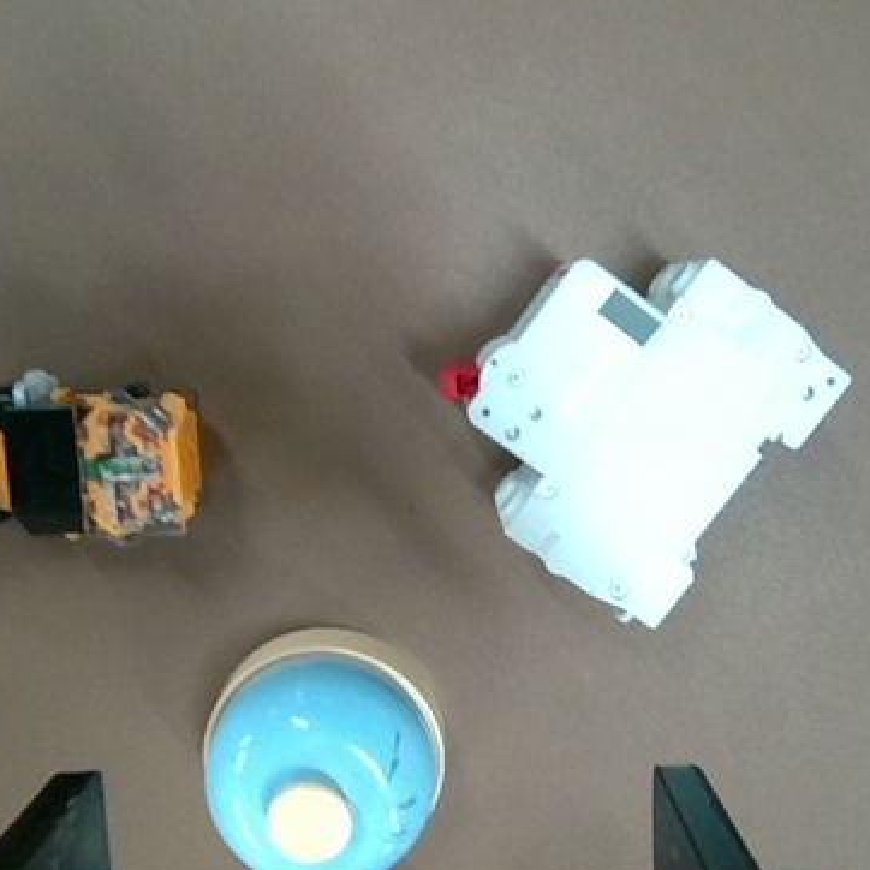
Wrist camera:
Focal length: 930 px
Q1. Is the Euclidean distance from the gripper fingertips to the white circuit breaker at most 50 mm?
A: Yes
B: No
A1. B

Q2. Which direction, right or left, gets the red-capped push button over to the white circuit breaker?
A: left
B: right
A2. B

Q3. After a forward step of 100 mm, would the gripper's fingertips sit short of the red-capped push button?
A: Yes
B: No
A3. B

